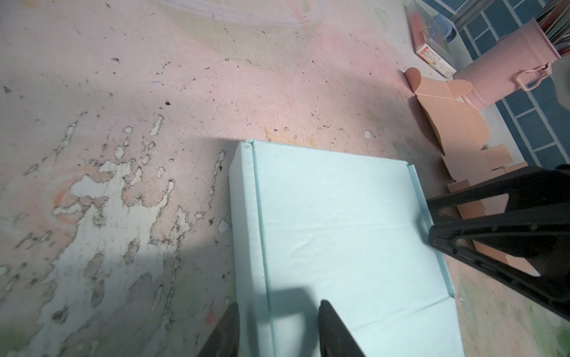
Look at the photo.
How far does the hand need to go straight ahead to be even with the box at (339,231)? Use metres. about 0.036 metres
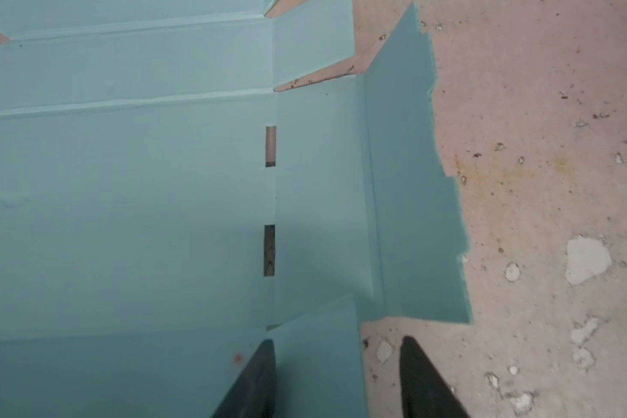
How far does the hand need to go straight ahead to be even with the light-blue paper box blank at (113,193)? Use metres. about 0.065 metres
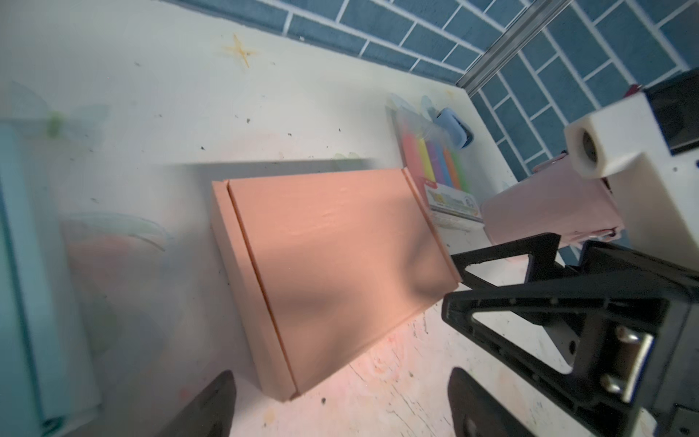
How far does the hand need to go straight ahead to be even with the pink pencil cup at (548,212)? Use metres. about 0.191 metres
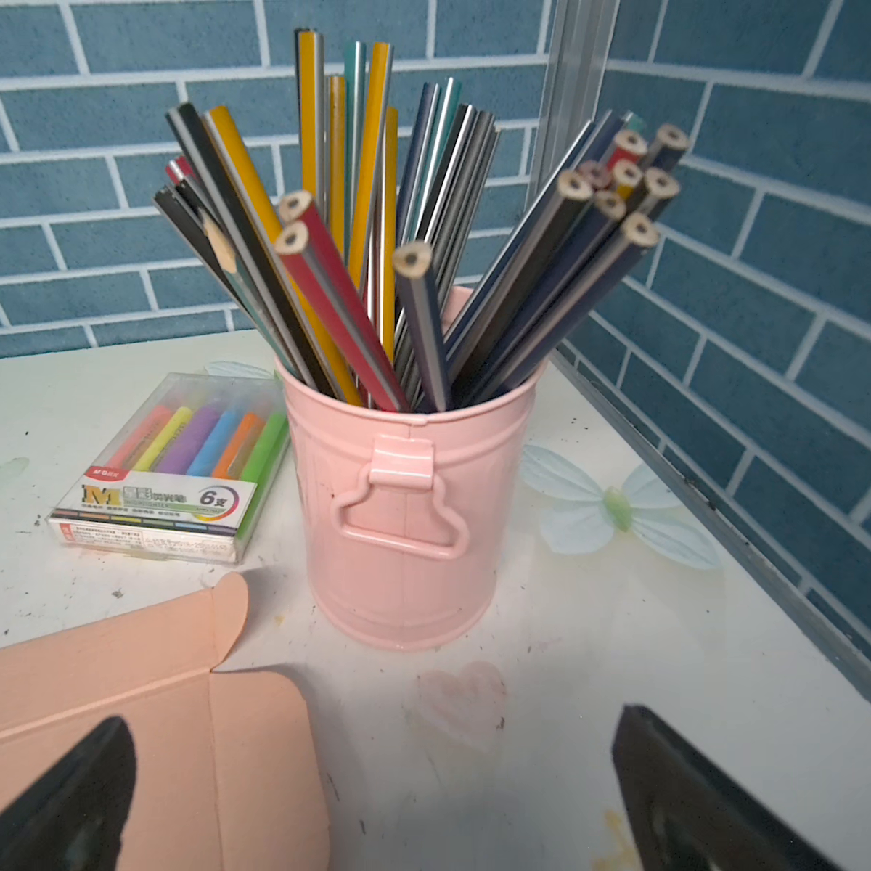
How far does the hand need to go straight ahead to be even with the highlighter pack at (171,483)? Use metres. about 0.171 metres
